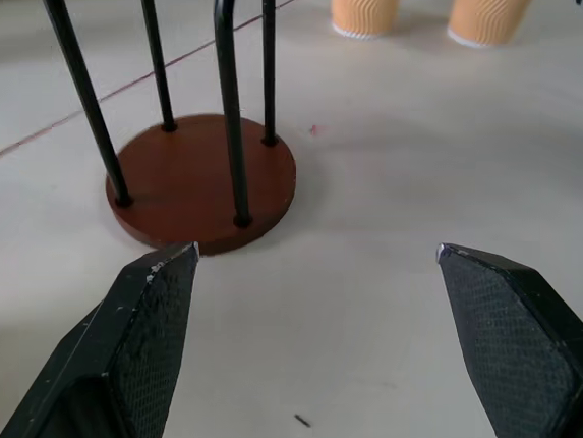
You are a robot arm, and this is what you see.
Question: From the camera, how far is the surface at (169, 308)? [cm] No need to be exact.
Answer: 8

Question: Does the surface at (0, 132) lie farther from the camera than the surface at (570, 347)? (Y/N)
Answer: Y

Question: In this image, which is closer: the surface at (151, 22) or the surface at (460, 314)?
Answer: surface at (460, 314)

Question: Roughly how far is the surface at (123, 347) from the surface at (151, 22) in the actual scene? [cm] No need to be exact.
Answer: 18

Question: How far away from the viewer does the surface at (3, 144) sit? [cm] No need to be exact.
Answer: 24

